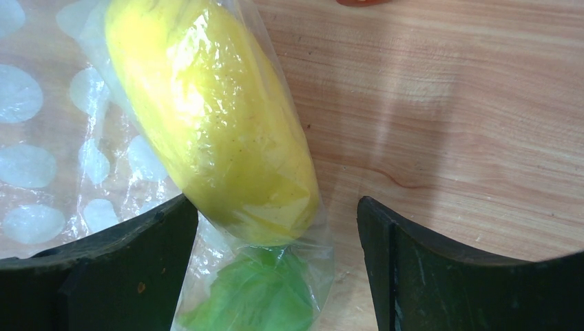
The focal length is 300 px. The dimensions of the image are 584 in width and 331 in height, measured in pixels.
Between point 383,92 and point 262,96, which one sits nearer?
point 262,96

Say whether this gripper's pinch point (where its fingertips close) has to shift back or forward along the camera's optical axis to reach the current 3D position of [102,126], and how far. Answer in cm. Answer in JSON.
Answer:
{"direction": "forward", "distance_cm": 2.9}

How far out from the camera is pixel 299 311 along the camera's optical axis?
164 millimetres

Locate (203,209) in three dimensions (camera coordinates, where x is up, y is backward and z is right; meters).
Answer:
(-0.019, -0.121, -0.035)

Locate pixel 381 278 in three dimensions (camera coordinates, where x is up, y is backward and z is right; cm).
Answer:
(-4.3, -11.0, 3.5)

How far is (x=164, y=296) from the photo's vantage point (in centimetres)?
10.9

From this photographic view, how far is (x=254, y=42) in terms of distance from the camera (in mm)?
109

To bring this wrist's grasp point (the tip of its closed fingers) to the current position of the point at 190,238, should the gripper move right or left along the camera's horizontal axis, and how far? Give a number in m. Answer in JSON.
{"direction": "left", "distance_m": 0.040}

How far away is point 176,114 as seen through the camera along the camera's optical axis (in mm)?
106

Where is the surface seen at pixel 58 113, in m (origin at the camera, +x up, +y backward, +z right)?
(0.032, -0.185, -0.146)

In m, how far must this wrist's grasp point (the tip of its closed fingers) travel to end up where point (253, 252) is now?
0.040

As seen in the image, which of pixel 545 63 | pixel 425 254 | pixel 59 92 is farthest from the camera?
pixel 59 92

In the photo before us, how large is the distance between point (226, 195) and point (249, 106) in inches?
1.42

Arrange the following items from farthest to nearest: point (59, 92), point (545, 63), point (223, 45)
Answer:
point (59, 92)
point (545, 63)
point (223, 45)

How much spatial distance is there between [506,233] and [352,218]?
7.2 cm

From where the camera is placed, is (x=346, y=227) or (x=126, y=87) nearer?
(x=126, y=87)

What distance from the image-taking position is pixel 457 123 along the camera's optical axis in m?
0.134

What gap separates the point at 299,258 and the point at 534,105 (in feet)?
0.432

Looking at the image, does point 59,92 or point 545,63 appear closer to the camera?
point 545,63

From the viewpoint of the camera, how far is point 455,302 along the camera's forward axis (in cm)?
6.2

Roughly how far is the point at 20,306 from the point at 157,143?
70 mm

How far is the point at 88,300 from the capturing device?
6.8cm

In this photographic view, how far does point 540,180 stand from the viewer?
0.429 ft

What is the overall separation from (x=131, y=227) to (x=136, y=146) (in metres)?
0.091

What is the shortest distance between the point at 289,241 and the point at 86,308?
0.081 metres

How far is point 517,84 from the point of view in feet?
0.411

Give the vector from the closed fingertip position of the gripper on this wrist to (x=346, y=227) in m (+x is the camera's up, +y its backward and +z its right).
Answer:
(-0.016, -0.008, 0.036)
